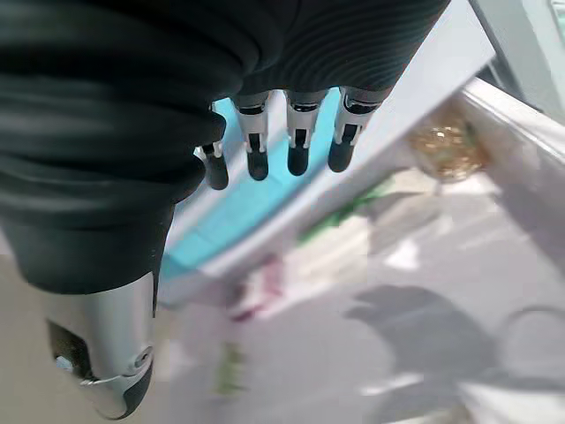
the point at (x=448, y=145) z-depth (centimeters) = 31.3
